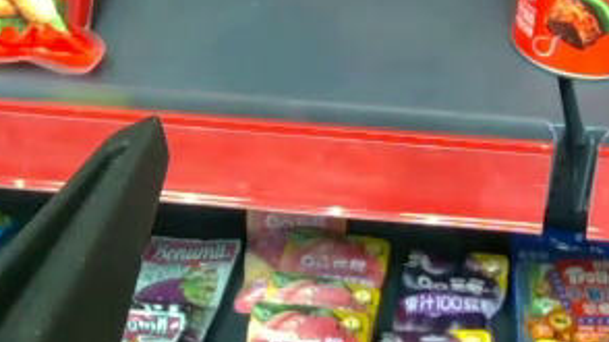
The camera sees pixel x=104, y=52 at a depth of 34.1 cm.
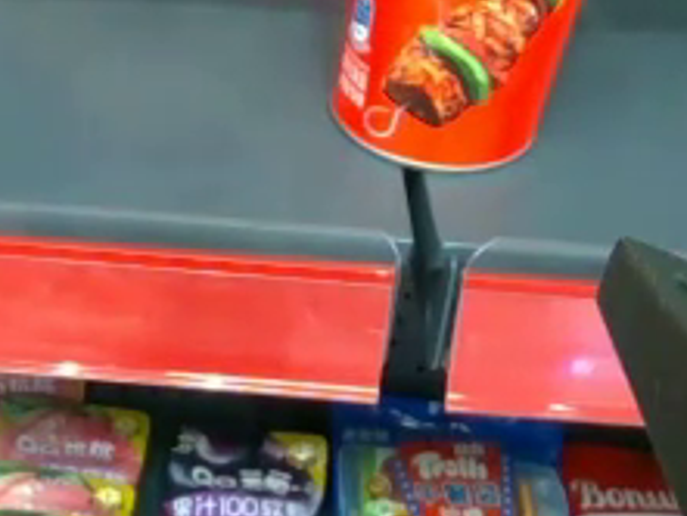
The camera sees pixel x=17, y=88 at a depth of 33.7 cm.
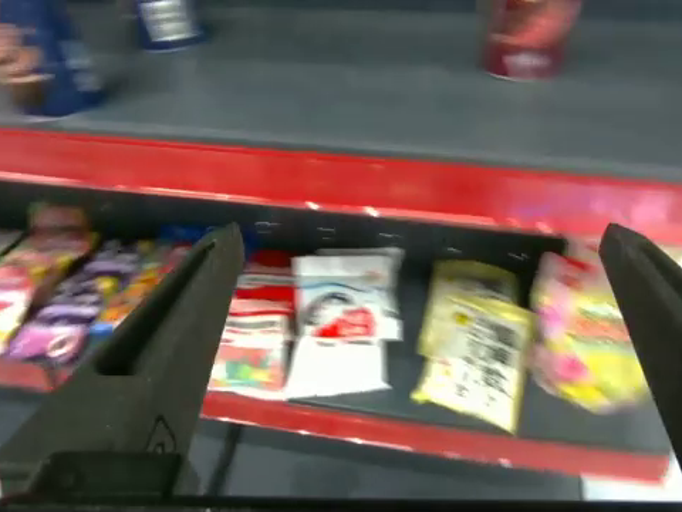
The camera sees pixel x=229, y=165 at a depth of 35.1 cm.
